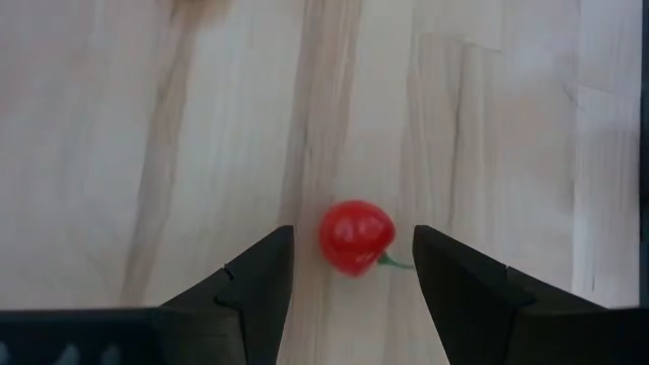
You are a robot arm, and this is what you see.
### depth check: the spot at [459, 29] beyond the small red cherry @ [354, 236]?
Yes

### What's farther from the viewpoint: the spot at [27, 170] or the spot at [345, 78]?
The spot at [345, 78]

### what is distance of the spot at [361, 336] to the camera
12.5 centimetres

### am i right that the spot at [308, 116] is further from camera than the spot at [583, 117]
No

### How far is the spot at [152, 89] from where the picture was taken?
11.4 centimetres

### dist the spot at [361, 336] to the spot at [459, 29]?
13.9 centimetres

